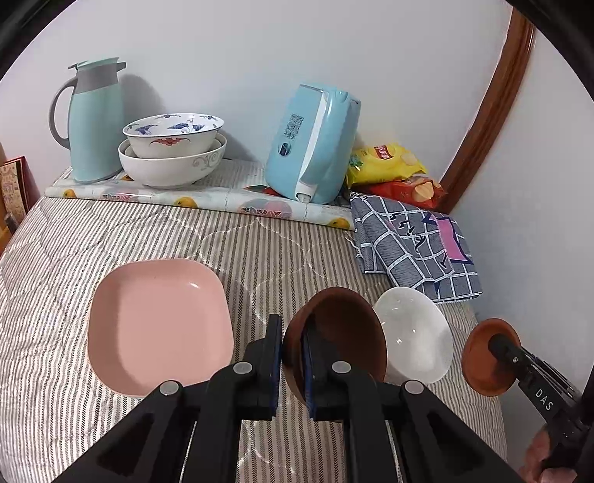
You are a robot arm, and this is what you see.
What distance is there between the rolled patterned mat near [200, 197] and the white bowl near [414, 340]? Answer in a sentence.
The white bowl near [414, 340] lies at a distance from the rolled patterned mat near [200, 197] of about 36.4cm.
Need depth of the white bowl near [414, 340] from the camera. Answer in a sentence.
The white bowl near [414, 340] appears at a camera distance of 26.2cm.
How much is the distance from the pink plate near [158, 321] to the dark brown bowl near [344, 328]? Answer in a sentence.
Measured in 3D, the distance from the pink plate near [158, 321] to the dark brown bowl near [344, 328] is 18.7cm.
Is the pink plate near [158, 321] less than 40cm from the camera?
Yep
